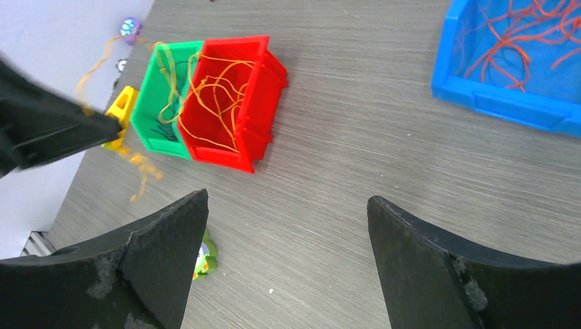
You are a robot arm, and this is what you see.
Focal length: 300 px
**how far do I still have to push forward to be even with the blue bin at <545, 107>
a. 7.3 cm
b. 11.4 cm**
b

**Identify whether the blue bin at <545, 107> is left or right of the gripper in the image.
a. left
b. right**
b

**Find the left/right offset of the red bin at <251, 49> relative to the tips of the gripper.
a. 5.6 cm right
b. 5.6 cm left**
b

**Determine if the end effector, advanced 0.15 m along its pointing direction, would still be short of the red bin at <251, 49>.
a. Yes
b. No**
a

